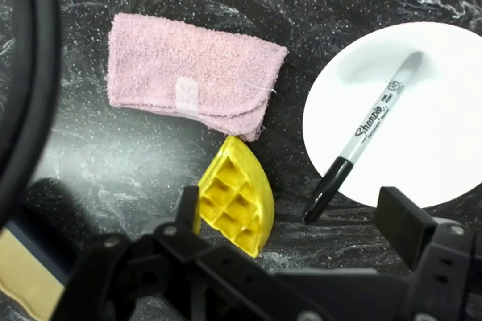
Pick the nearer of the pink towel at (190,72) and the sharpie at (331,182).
the sharpie

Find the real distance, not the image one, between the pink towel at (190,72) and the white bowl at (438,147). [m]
approximately 0.184 metres

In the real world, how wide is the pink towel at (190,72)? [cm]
approximately 7.2 centimetres

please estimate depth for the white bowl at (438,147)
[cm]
approximately 21.6 centimetres

